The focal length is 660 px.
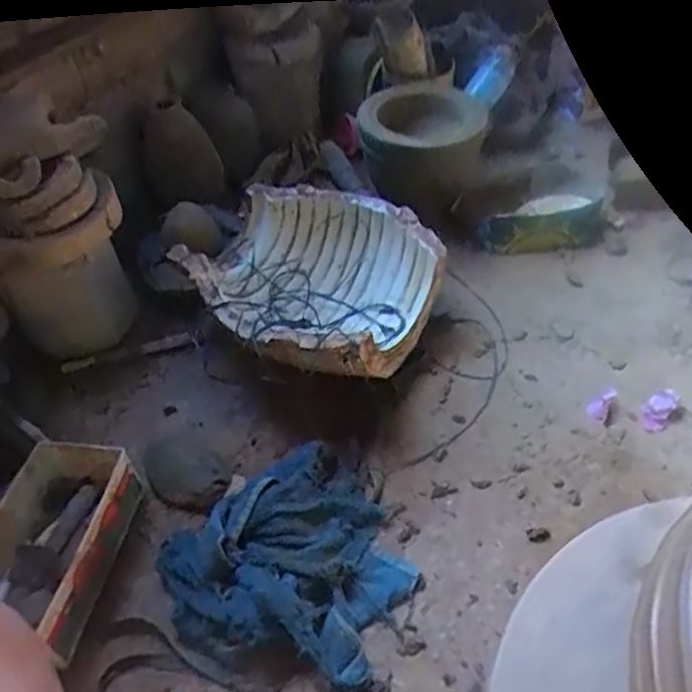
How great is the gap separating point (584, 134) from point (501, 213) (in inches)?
13.30

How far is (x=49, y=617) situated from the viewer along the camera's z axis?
68.3cm

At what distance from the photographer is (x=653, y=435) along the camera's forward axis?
90.2 centimetres

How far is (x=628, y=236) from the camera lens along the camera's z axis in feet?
3.781

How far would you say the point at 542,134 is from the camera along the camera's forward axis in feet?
4.328

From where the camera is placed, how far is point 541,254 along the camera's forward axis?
3.684 ft

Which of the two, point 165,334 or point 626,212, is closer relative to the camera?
point 165,334

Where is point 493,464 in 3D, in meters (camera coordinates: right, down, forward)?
(0.192, 0.154, 0.867)

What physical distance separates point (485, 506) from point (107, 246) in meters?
0.607

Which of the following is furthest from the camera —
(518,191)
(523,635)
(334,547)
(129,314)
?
(518,191)

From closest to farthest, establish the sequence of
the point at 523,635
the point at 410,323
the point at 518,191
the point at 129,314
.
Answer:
the point at 523,635
the point at 410,323
the point at 129,314
the point at 518,191

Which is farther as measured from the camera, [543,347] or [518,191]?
[518,191]

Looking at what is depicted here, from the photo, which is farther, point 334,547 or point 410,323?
point 410,323

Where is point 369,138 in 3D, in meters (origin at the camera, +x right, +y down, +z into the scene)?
(0.042, -0.365, 1.167)

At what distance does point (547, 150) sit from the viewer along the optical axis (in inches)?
51.82

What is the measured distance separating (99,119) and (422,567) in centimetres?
82.5

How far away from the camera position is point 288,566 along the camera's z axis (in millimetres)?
758

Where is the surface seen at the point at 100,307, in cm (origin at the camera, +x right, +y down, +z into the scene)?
(-38.3, -6.0, 103.6)

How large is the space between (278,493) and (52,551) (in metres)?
0.274

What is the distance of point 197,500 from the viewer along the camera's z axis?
84.0 centimetres

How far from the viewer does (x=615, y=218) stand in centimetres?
120.0

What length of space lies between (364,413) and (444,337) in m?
0.185

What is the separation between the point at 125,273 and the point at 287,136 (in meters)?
0.416
